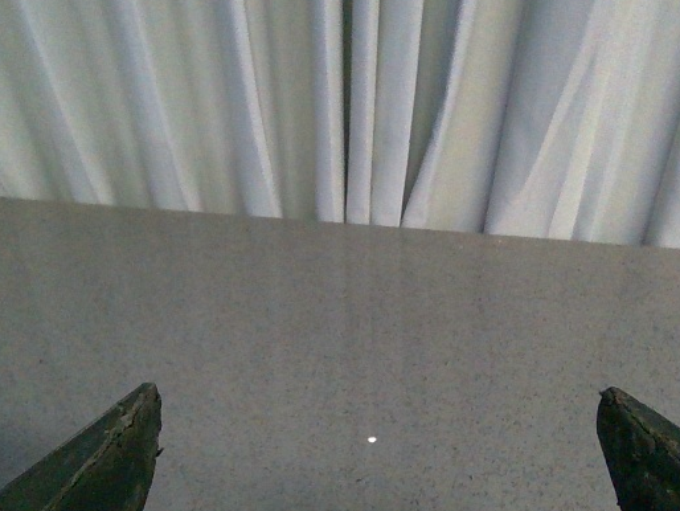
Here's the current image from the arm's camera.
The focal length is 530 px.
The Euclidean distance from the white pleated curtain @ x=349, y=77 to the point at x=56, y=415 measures 44.2 centimeters.
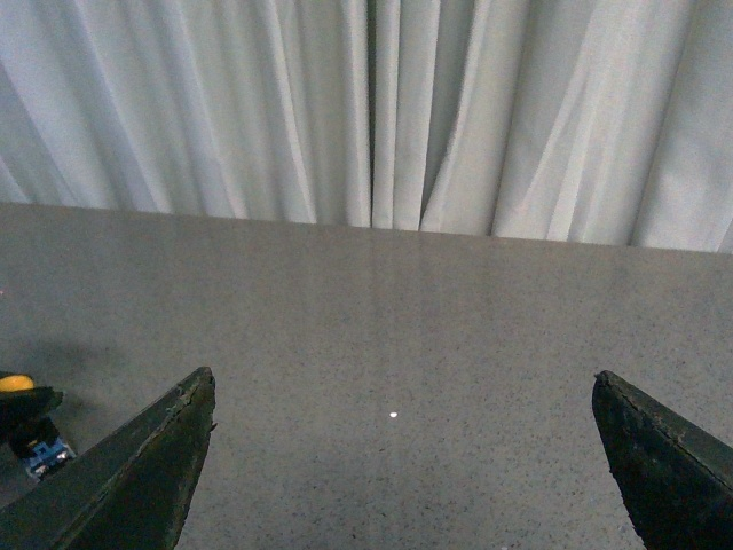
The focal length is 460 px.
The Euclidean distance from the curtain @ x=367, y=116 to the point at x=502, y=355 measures 34.7 centimeters.
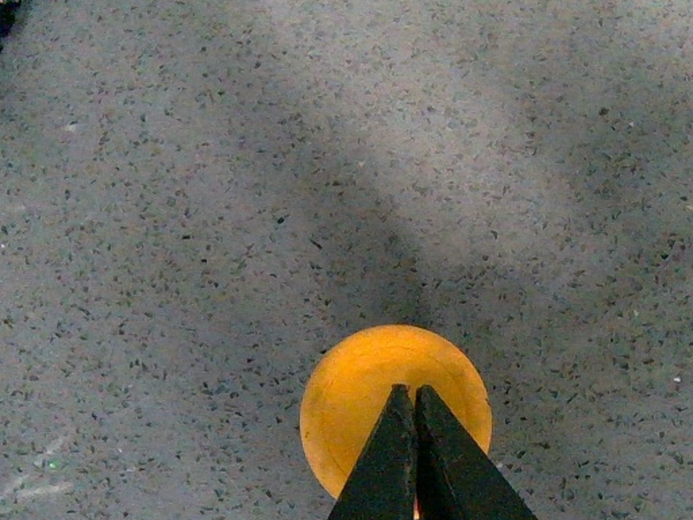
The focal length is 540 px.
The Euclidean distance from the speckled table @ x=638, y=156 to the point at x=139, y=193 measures 17.4 centimeters.
